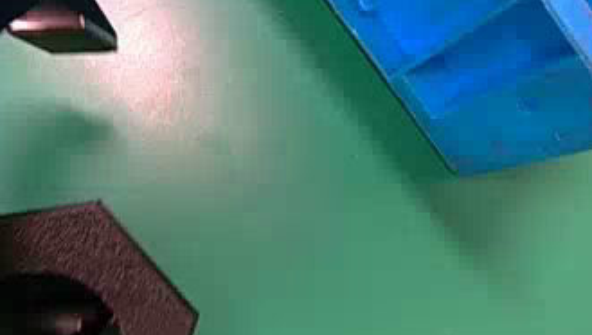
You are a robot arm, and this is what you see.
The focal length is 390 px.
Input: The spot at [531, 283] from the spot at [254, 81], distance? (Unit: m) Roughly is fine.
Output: 0.21
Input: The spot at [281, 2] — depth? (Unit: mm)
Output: 218
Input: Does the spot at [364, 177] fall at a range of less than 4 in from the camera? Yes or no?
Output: no
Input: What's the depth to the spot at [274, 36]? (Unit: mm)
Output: 211
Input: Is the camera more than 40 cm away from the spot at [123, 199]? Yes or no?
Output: no
